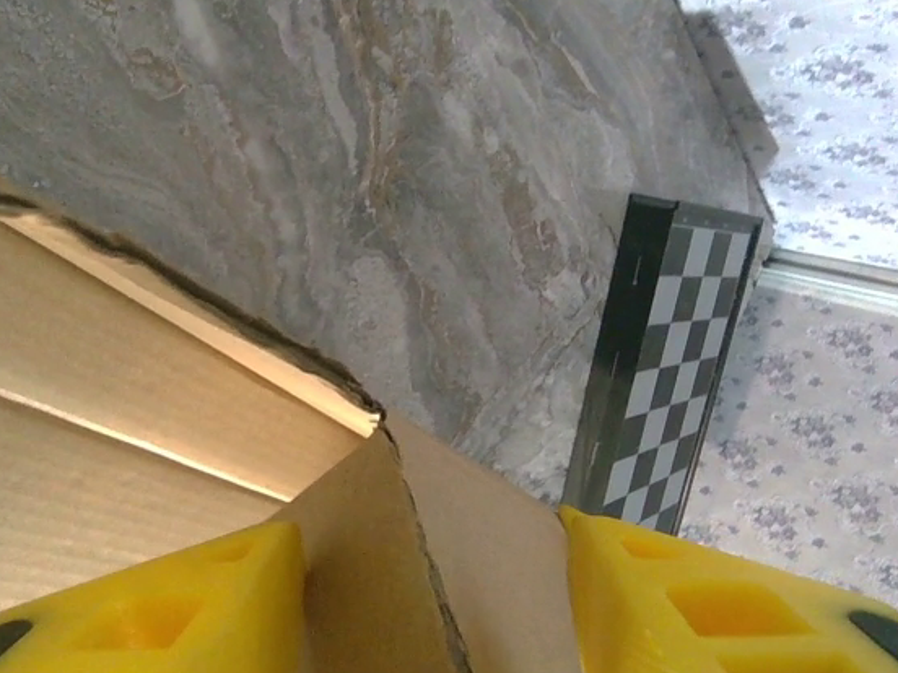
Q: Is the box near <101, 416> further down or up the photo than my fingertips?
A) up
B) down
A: A
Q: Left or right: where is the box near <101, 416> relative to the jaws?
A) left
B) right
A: A
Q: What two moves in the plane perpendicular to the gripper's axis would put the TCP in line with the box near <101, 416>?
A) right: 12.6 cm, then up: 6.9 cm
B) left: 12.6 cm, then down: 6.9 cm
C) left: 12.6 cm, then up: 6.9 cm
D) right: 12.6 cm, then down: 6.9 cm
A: B
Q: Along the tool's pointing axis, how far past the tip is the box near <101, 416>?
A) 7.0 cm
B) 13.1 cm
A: B
